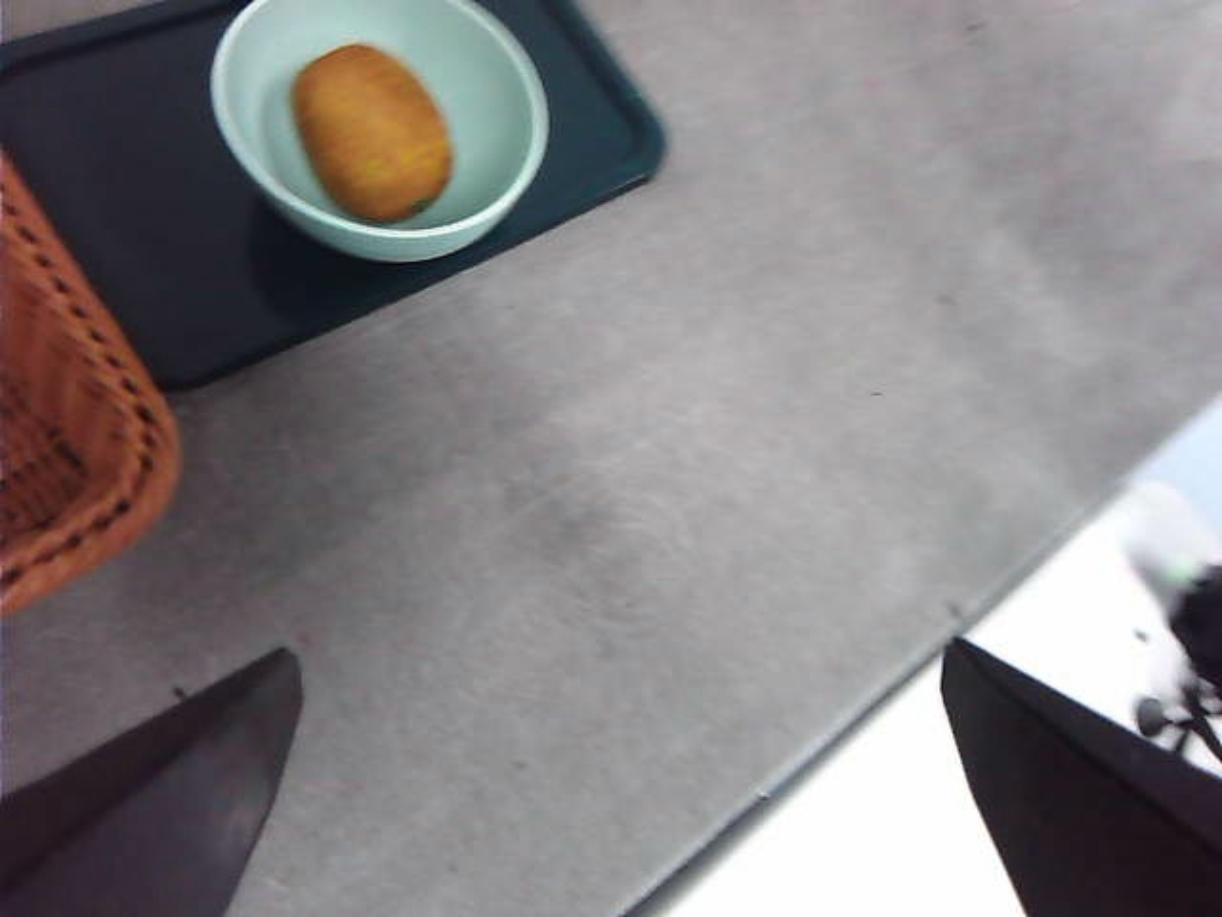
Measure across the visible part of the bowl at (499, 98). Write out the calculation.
Real size ≈ 12.1 cm
Opposite edges: (220, 131), (548, 131)
Size in pixels = 548 − 220 = 328 px
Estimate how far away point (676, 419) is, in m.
0.388
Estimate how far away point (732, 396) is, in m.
0.399
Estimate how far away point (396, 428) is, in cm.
35.2
